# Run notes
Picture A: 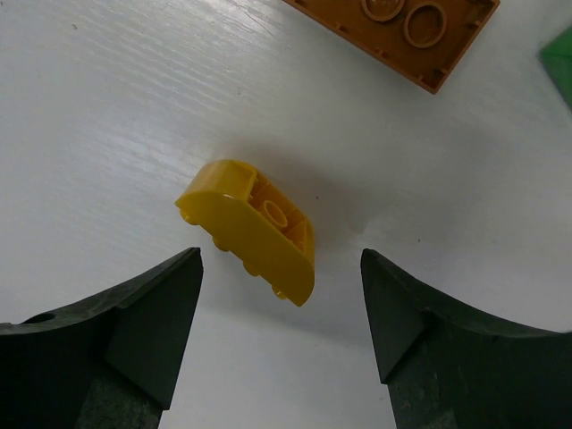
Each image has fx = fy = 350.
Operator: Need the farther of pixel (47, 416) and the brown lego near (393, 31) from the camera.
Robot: brown lego near (393, 31)
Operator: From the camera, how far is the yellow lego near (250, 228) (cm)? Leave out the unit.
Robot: 12.3
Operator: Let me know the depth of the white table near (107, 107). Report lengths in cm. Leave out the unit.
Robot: 13.7
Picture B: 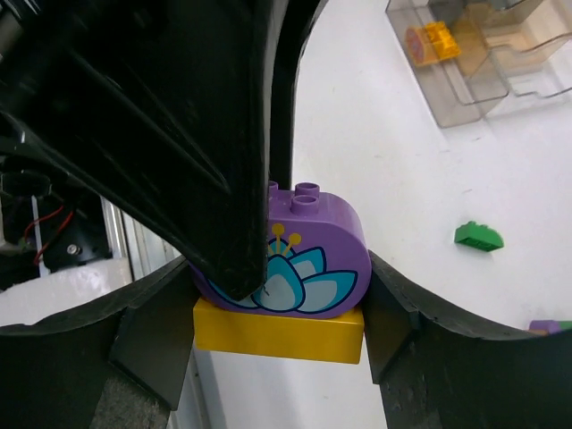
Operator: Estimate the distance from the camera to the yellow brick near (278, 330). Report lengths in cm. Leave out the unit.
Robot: 12.7
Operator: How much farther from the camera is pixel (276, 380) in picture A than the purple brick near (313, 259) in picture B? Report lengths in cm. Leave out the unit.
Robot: 9.2
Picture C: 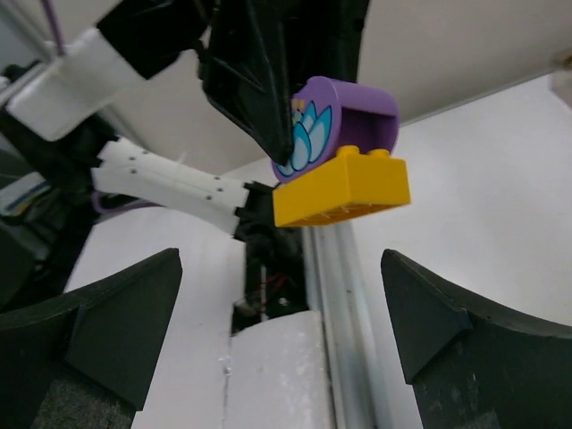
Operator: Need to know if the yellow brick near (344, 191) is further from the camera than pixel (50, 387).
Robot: yes
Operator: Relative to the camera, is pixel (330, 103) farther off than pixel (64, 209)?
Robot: no
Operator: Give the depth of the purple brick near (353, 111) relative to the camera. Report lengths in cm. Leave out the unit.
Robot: 14.6
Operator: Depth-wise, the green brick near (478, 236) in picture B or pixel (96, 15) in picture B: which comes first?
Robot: pixel (96, 15) in picture B
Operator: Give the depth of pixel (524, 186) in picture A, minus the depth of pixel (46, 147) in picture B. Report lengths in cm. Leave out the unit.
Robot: 6.6
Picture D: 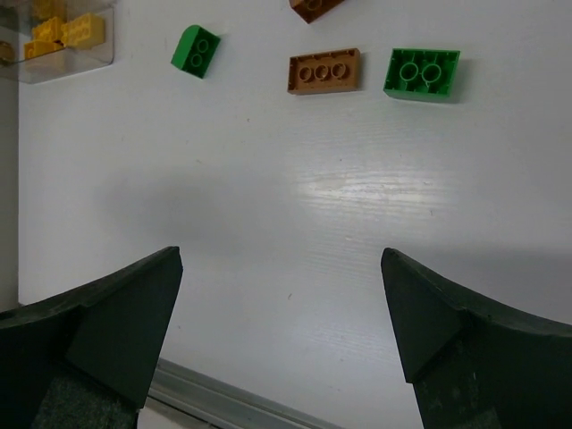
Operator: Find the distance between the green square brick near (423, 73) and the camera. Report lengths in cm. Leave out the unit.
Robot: 24.9
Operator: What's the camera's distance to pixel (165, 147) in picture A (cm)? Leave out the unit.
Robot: 14.4
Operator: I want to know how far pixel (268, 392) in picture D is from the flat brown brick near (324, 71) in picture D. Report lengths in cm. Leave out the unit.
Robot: 31.1
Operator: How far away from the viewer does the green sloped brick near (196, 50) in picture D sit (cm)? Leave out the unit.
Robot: 36.1
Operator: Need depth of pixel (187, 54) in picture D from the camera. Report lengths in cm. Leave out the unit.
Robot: 35.3
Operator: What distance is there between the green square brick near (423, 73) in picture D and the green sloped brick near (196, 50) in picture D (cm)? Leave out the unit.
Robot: 23.4
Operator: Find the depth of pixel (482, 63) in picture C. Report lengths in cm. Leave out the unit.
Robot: 65.5
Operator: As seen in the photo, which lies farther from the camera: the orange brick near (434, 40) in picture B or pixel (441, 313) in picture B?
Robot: orange brick near (434, 40) in picture B
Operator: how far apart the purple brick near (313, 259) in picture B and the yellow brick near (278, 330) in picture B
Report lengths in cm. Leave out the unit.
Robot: 3.1
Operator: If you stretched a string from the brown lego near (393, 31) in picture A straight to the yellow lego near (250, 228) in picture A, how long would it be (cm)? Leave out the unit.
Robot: 8.1
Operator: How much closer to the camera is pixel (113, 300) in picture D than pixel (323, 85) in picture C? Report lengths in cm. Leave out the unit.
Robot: 5.4
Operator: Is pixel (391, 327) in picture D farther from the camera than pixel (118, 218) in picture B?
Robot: no
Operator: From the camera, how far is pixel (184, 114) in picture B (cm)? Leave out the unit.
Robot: 8.7
